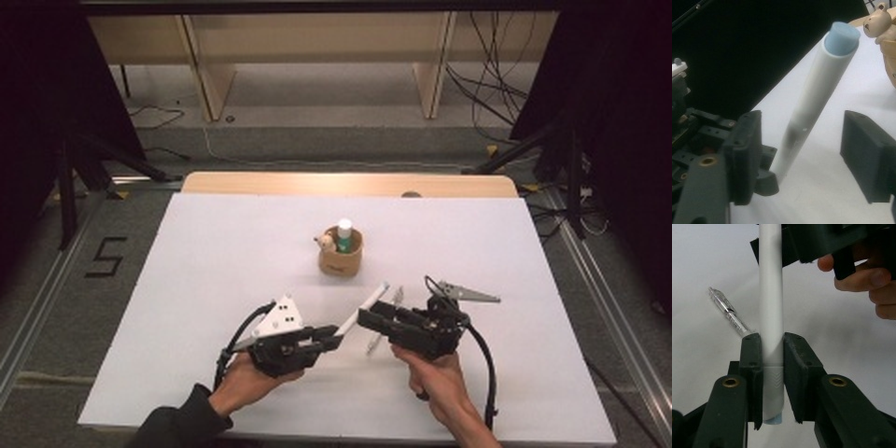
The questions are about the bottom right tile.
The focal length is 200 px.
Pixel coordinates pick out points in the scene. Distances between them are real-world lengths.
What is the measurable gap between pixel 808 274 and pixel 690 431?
333 mm

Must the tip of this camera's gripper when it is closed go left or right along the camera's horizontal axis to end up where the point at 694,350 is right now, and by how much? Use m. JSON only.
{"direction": "left", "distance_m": 0.084}

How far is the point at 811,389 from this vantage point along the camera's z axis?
7.4 centimetres

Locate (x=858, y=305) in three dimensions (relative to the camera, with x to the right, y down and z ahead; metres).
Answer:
(0.107, -0.045, 0.316)

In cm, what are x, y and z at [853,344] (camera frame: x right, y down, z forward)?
(8.1, 0.9, 25.4)

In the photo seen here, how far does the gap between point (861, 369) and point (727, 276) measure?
22.4 centimetres

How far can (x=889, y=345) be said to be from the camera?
0.874ft

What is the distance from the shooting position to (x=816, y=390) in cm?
7.3

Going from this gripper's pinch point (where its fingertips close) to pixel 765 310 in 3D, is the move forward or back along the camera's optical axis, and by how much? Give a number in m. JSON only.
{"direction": "back", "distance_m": 0.026}

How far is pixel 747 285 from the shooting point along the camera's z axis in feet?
0.970

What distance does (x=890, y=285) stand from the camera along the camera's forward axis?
0.182m

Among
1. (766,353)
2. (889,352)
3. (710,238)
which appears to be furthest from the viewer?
(710,238)

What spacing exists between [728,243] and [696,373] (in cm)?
30.7

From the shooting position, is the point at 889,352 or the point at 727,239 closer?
the point at 889,352

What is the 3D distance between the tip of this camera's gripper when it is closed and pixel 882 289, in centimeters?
12.5

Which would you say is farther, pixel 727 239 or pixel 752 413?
pixel 727 239

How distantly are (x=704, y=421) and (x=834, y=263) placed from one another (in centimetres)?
16.7

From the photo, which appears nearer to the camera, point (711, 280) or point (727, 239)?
point (711, 280)

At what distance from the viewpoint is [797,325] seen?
256 mm

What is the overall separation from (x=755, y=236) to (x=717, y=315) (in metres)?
0.276

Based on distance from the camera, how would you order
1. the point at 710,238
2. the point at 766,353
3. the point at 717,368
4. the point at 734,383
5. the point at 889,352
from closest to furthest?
the point at 734,383 < the point at 766,353 < the point at 717,368 < the point at 889,352 < the point at 710,238

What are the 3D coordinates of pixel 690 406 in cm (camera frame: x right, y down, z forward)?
(-7.7, 5.8, 15.6)

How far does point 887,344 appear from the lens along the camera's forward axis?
0.267m

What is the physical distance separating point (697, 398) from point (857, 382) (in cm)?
15.4

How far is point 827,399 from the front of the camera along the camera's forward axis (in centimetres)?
6.3

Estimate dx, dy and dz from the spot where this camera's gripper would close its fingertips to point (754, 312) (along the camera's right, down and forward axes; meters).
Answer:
(-0.031, -0.038, 0.143)

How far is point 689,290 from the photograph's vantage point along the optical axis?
0.857 feet
